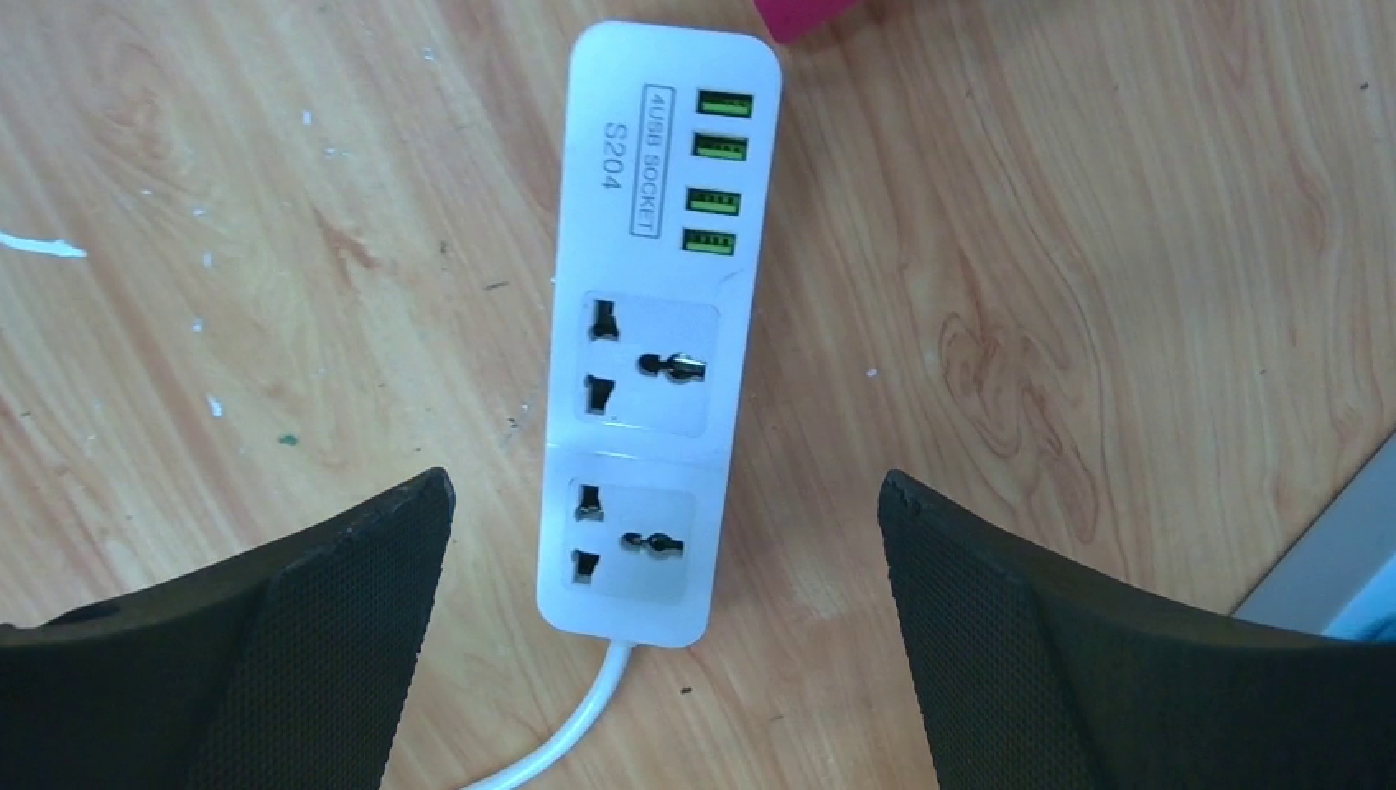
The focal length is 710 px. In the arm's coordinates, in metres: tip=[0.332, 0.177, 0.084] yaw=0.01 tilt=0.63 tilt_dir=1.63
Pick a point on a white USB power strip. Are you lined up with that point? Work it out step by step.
White USB power strip: pixel (675, 86)
Where the gripper would land, going straight down: (674, 436)
Gap right in the image ≈ 0.001 m
Gap up in the image ≈ 0.084 m
Image right, in the arm's axes = (cos(yaw), sin(yaw)) = (cos(0.01), sin(0.01)) = (1.000, 0.010)
Image up, in the arm's axes = (-sin(yaw), cos(yaw)) = (-0.010, 1.000)
Move = gap right × image right + gap up × image up = 0.001 × (1.000, 0.010) + 0.084 × (-0.010, 1.000) = (0.000, 0.084) m
Target = tip + move = (0.332, 0.177) + (0.000, 0.084) = (0.332, 0.261) m
Distance to move = √(0.000² + 0.084²) = 0.084 m
Lined up (within 0.02 m)? 0.084 ≥ 0.02, so no
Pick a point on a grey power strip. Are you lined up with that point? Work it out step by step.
Grey power strip: pixel (1326, 593)
Where the gripper would land, going straight down: (674, 436)
Gap right in the image ≈ 0.176 m
Gap up in the image ≈ -0.044 m
Image right, in the arm's axes = (cos(yaw), sin(yaw)) = (cos(0.01), sin(0.01)) = (1.000, 0.010)
Image up, in the arm's axes = (-sin(yaw), cos(yaw)) = (-0.010, 1.000)
Move = gap right × image right + gap up × image up = 0.176 × (1.000, 0.010) + (-0.044) × (-0.010, 1.000) = (0.176, -0.042) m
Target = tip + move = (0.332, 0.177) + (0.176, -0.042) = (0.508, 0.135) m
Distance to move = √(0.176² + (-0.042)²) = 0.181 m
Lined up (within 0.02 m)? 0.181 ≥ 0.02, so no
